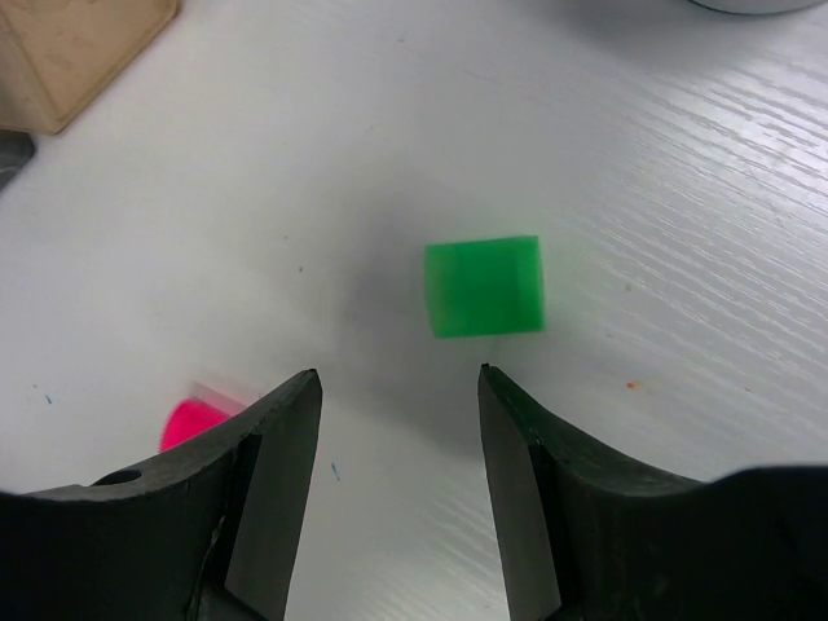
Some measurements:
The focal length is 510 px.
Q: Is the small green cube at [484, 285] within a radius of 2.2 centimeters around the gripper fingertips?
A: Nope.
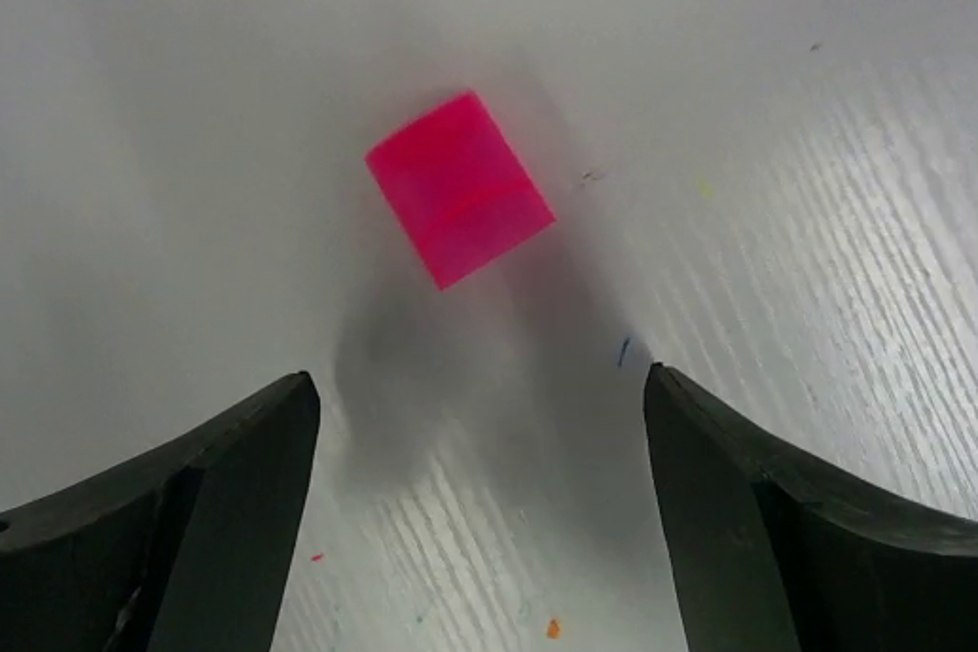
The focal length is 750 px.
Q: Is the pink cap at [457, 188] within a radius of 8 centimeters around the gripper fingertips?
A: Yep.
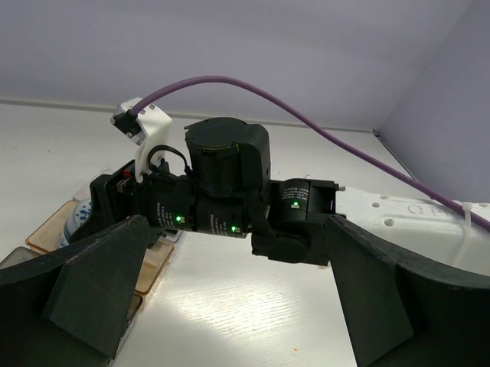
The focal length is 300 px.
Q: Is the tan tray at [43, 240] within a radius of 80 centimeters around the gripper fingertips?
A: Yep.
